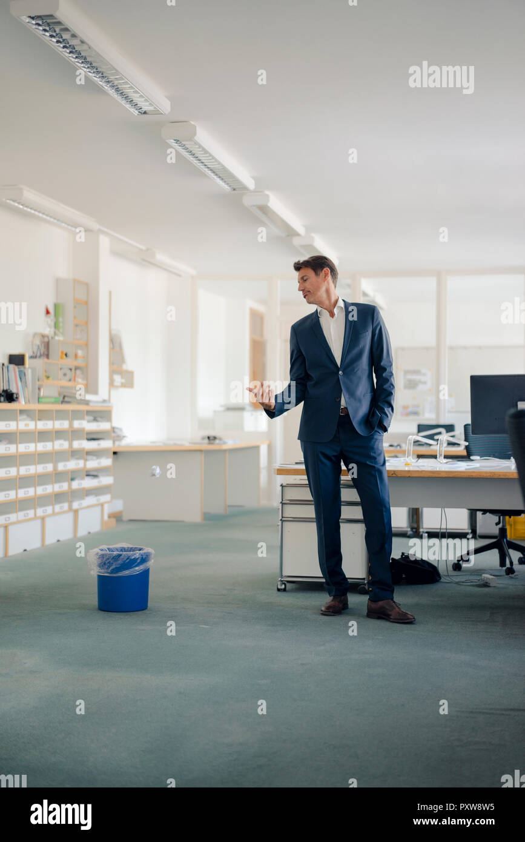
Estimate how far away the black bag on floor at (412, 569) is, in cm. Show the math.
Edges: (390, 570), (438, 569)
Real span ≈ 29.6 cm
Span in the image = sqrt((438 - 390)^2 + (570 - 569)^2) = 48 px
Focal length ≈ 780 px
Distance from the camera = focal length * real span / span in the image = 780 * 29.6 / 48 = 481.0 cm
